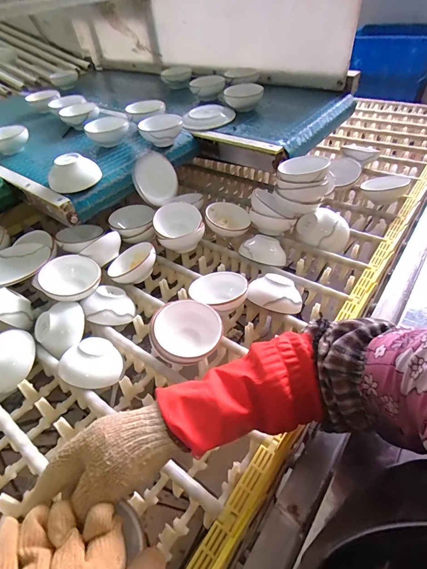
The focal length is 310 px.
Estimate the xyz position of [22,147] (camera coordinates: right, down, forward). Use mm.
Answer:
(-529, -379, 865)

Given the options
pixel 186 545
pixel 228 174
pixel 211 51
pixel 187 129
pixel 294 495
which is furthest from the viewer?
pixel 211 51

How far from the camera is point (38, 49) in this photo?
4.984ft

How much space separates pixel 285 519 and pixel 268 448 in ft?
0.261

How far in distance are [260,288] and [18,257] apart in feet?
1.771

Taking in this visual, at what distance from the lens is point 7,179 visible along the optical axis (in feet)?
2.432

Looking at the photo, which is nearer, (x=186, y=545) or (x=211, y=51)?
(x=186, y=545)

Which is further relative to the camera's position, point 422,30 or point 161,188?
point 422,30

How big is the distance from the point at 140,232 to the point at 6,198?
34.1cm

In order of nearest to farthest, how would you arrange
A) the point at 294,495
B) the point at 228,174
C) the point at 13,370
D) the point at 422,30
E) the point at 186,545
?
the point at 294,495, the point at 13,370, the point at 186,545, the point at 228,174, the point at 422,30

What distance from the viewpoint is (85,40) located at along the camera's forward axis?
1.417m

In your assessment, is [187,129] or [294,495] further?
[187,129]

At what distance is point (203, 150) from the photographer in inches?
33.64

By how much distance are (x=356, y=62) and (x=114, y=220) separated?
2.276 meters

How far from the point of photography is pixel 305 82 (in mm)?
987

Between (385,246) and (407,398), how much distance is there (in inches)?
19.81

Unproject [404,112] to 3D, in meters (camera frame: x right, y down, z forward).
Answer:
(0.693, -0.626, 1.136)

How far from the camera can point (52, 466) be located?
315mm

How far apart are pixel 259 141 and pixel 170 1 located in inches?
29.68

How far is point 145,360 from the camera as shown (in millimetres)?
537

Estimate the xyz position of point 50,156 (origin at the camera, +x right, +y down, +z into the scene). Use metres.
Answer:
(-0.427, -0.336, 0.820)

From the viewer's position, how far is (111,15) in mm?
1234

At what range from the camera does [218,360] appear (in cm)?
57.8
